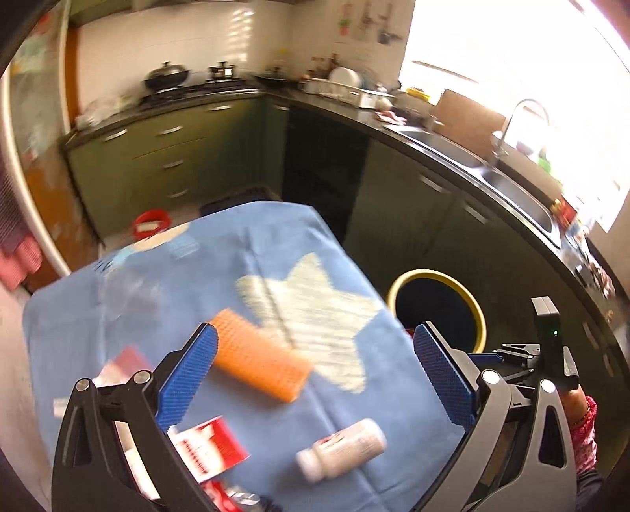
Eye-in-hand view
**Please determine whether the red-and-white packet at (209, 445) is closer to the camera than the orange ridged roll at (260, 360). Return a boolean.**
true

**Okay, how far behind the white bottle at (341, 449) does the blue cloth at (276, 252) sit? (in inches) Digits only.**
8.6

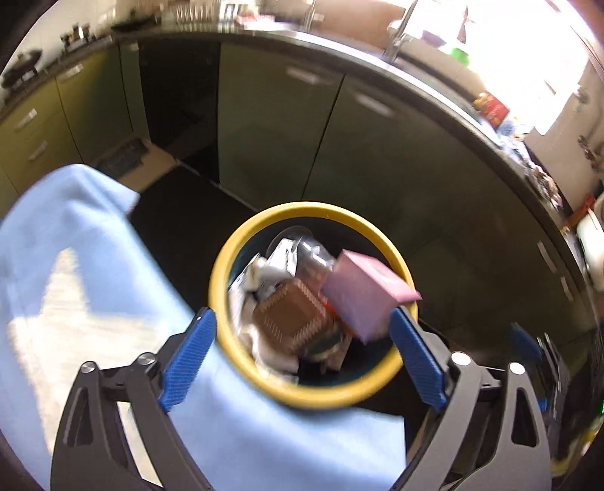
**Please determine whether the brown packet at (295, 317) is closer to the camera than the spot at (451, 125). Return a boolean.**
true

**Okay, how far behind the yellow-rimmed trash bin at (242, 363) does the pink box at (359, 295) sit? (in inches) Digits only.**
1.6

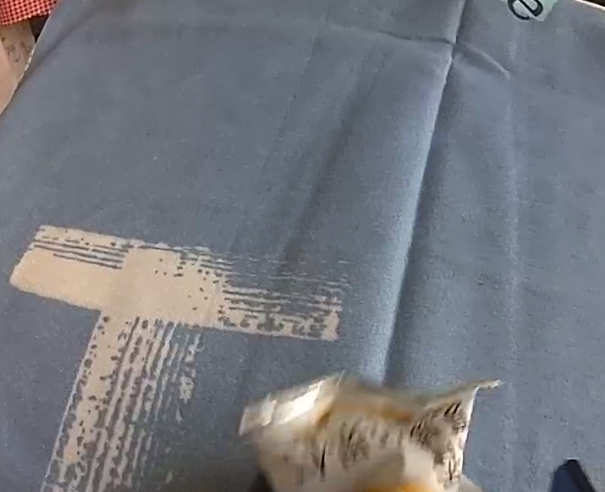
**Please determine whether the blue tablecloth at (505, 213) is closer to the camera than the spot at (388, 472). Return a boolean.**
false

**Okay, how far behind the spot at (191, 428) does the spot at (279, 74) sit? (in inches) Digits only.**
3.6

